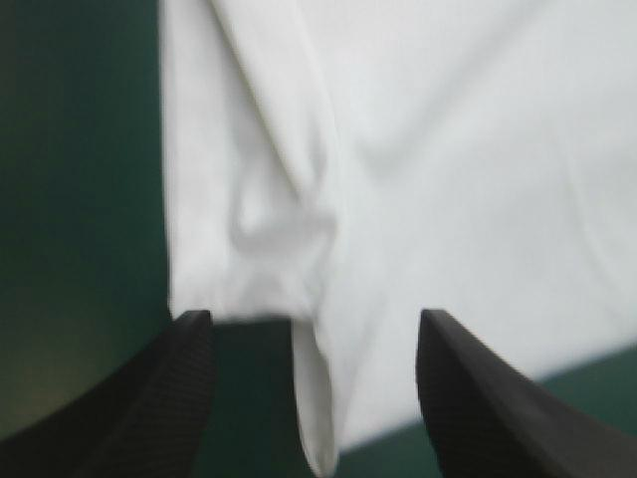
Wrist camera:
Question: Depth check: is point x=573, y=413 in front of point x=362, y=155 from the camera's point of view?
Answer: yep

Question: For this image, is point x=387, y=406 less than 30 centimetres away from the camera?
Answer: yep

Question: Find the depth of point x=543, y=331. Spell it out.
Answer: twenty-three centimetres

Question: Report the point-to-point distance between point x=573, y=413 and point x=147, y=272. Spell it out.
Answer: eighteen centimetres

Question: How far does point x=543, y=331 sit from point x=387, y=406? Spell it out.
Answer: eight centimetres

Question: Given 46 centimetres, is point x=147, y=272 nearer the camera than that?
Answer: yep

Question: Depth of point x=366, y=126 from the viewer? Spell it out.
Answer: twenty-three centimetres

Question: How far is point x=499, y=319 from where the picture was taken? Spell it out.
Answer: twenty-three centimetres

